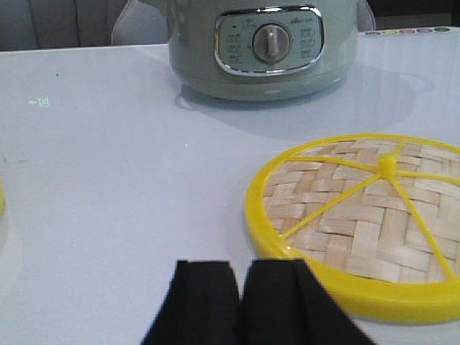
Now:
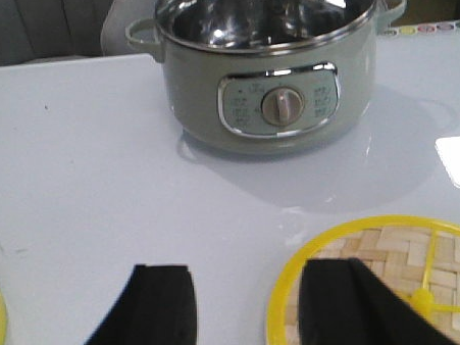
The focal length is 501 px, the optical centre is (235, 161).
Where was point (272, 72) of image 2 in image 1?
[263, 9]
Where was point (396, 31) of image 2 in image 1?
[380, 32]
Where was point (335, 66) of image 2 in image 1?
[319, 11]
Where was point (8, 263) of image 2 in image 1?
[10, 169]
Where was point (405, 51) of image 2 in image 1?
[388, 44]
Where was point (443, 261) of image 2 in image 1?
[409, 152]
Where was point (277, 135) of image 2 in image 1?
[267, 73]
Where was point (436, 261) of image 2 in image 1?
[403, 152]
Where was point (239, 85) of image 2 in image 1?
[233, 21]
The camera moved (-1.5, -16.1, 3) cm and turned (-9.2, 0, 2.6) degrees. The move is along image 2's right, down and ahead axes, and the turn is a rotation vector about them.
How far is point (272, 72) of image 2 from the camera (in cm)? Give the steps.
Same point in image 1: (263, 9)
Lens distortion: small
Corrected for the turn = (263, 9) rotated by (9.2, 0, -2.6) degrees = (256, -85)
Disparity in y = -85 - 72 = -157 px
Pixels from centre = -85 - 161 = -246 px
Depth = (focal length · move down - pixels from centre · move ahead) / disparity = (501 · (-16.1) - (-246) · 3) / (-157) = (-8066.1 - (-738)) / (-157) = -7328.1 / (-157) = 46.7 cm
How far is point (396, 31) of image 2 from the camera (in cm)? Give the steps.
Same point in image 1: (380, 32)
Lens distortion: small
Corrected for the turn = (380, 32) rotated by (9.2, 0, -2.6) degrees = (380, -65)
Disparity in y = -65 - 31 = -96 px
Pixels from centre = -65 - 161 = -226 px
Depth = (focal length · move down - pixels from centre · move ahead) / disparity = (501 · (-16.1) - (-226) · 3) / (-96) = (-8066.1 - (-678)) / (-96) = -7388.1 / (-96) = 77.0 cm
